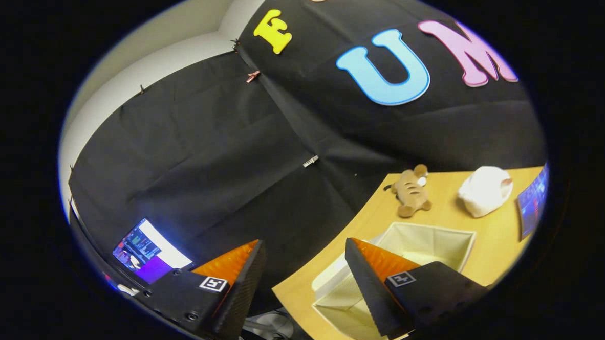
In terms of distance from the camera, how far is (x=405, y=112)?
0.532 m

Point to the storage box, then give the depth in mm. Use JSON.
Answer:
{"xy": [424, 243], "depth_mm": 264}

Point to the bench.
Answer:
(490,238)

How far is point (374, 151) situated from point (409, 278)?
0.843 metres

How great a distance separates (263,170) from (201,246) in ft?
1.902

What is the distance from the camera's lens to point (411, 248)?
12.13 inches

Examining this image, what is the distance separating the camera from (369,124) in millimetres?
713

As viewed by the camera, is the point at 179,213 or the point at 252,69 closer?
the point at 179,213

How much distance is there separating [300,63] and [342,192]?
0.905m

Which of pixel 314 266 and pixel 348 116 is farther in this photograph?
pixel 348 116

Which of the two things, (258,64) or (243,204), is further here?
(258,64)

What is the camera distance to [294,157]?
38.04 inches

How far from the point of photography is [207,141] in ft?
2.512

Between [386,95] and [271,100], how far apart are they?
0.709 metres

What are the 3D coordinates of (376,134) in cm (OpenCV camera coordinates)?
(35.0, -19.4, 72.9)

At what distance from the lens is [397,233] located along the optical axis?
0.301 m

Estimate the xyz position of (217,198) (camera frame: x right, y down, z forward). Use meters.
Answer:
(-0.418, 0.159, 0.743)

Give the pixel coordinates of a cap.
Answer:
[485,189]

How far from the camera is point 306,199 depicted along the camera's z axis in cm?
94.9

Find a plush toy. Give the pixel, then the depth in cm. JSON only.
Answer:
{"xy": [411, 191], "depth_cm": 47.6}

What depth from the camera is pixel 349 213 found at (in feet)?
3.469
